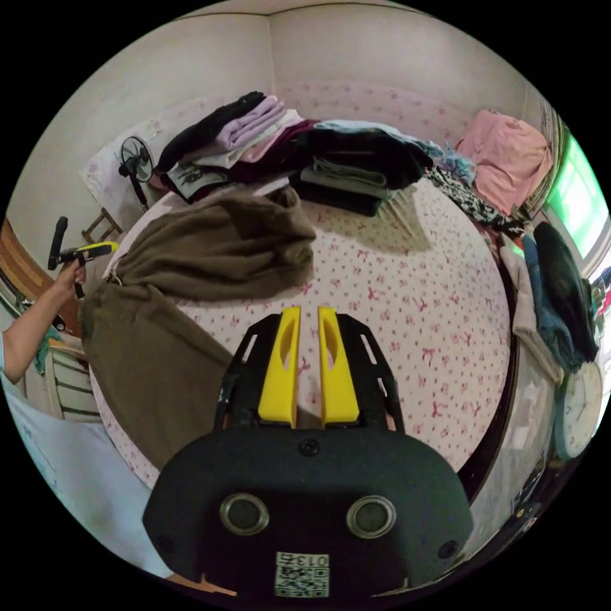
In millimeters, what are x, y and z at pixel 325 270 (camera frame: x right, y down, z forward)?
(34, -74, 327)

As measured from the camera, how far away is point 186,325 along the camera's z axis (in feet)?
0.88

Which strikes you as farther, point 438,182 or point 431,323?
point 438,182

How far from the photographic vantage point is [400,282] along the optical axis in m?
0.31

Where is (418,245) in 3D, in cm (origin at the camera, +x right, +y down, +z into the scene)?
(25.8, -14.8, 35.2)

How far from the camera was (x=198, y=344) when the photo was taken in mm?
264

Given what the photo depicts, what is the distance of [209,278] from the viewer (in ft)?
0.98

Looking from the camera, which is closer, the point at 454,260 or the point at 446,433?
the point at 446,433

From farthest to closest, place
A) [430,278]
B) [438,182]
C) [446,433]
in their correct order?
[438,182], [430,278], [446,433]

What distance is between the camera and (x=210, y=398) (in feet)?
0.76

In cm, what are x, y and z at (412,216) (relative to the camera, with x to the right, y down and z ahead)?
(28.9, -25.7, 40.1)

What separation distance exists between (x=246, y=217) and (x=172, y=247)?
233 mm

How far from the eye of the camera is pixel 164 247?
35.5 centimetres

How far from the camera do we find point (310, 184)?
393 millimetres

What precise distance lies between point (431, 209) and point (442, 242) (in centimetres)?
16.4

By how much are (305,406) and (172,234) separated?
48.6cm

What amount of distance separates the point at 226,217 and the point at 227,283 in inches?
6.06

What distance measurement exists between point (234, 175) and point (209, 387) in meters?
0.61

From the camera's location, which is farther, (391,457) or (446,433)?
(446,433)

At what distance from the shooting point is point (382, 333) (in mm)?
271

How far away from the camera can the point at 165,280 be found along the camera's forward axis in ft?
0.94

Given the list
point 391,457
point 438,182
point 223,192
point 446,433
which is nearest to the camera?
point 391,457

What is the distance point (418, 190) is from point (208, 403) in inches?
32.25
